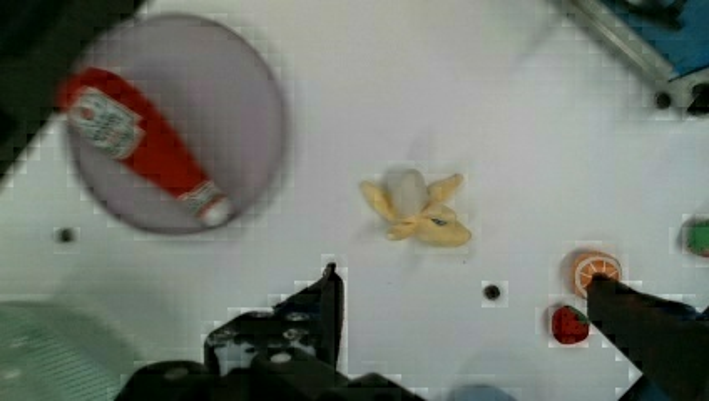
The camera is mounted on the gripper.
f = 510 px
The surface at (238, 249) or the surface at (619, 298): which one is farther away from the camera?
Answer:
the surface at (238, 249)
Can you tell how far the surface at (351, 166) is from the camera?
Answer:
577 mm
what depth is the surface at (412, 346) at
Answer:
565 mm
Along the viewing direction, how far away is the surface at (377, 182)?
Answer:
571 mm
